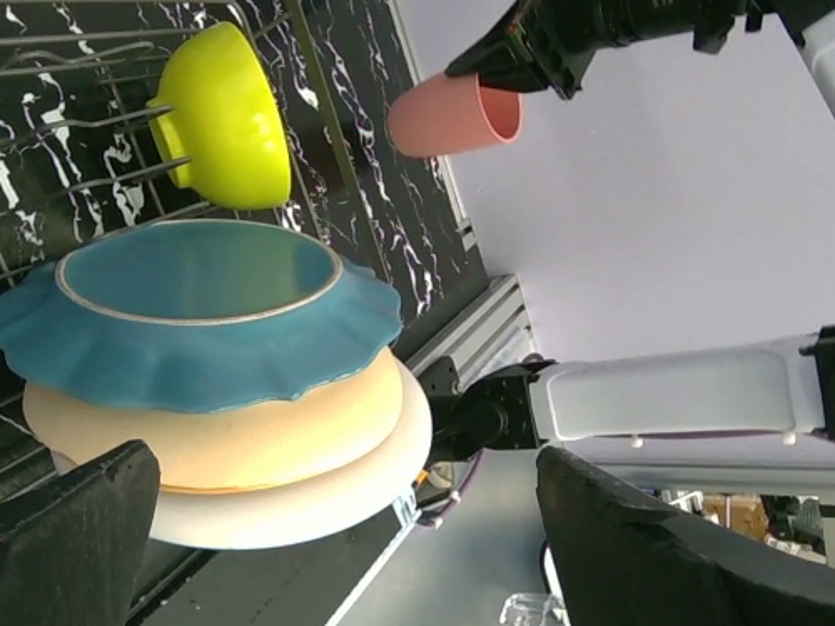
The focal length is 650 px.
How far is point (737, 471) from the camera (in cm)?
78.9
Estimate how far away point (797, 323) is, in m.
0.69
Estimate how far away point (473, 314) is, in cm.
76.1
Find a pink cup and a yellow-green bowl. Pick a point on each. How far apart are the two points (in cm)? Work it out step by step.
Pink cup: at (450, 114), depth ≈ 55.7 cm
Yellow-green bowl: at (224, 122), depth ≈ 35.6 cm
Difference in the image plane ≈ 17.3 cm
Depth difference = 55.7 - 35.6 = 20.1 cm
Straight-line distance = √(difference in the image plane² + depth difference²) = √(17.3² + 20.1²) = 26.5 cm
